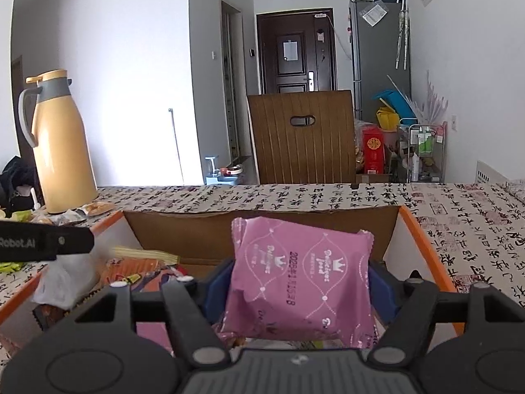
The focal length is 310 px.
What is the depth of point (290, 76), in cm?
448.6
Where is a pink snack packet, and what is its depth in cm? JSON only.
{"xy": [300, 283], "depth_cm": 12.4}
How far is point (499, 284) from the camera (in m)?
0.262
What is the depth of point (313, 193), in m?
0.555
